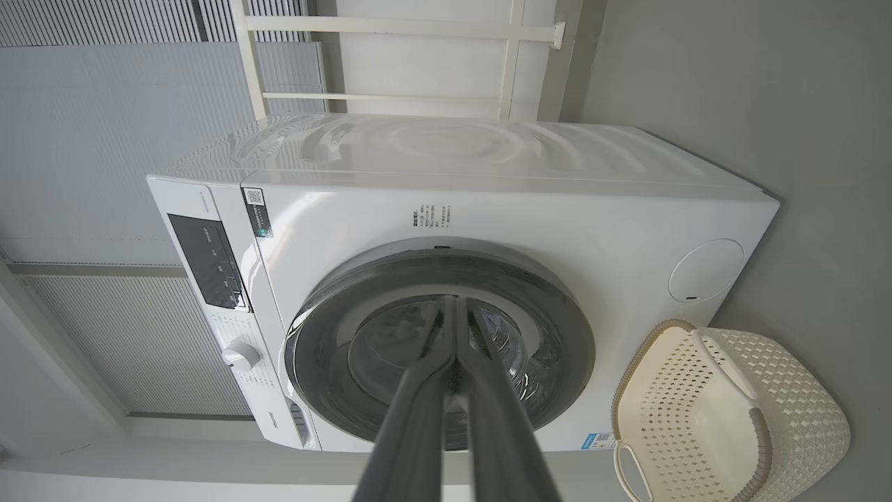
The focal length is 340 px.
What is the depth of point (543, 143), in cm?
56.6
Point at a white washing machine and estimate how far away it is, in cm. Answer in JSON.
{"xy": [345, 217], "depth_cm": 40.6}
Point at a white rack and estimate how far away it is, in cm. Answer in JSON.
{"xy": [512, 32], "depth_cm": 96.3}
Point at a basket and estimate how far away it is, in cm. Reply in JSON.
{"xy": [732, 426], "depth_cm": 49.4}
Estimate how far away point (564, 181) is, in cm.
43.0
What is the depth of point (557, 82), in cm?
100.6
